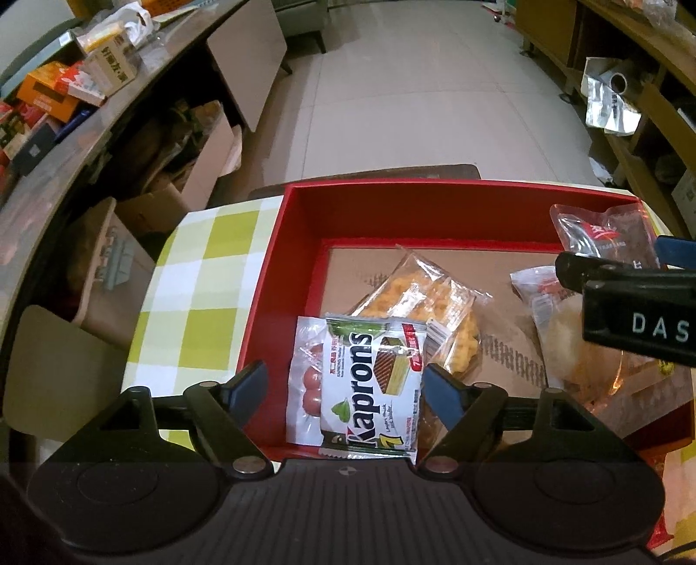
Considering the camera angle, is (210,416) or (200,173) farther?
(200,173)

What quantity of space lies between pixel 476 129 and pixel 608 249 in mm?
725

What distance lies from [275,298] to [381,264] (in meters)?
0.096

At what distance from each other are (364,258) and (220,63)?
0.570 m

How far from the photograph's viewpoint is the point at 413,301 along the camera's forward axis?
19.9 cm

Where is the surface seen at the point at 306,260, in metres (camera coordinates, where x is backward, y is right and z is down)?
(-0.253, -0.033, -0.027)

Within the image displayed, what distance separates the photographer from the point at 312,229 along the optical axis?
26.3cm

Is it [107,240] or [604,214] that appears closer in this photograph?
[604,214]

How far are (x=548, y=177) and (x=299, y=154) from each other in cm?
60.8

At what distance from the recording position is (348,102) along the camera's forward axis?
2.767 feet

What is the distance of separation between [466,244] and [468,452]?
21.7 centimetres

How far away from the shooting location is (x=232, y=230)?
318 millimetres

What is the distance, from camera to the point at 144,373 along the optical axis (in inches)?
10.37

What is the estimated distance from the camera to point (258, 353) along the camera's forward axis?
18.7cm

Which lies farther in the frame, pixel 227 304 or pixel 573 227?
pixel 227 304

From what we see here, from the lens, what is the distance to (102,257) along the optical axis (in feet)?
1.047

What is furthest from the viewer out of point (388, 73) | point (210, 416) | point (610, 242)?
point (388, 73)

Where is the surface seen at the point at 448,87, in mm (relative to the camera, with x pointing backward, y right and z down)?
(-811, 307, -631)

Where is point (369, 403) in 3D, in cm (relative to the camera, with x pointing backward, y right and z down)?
(-17.3, 1.2, 6.0)

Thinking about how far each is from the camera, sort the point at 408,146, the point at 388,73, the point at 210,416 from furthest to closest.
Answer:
the point at 388,73 > the point at 408,146 > the point at 210,416

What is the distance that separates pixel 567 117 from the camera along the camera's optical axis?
0.687 metres

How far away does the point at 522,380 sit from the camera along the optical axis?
19.9 cm

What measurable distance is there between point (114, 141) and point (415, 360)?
408mm
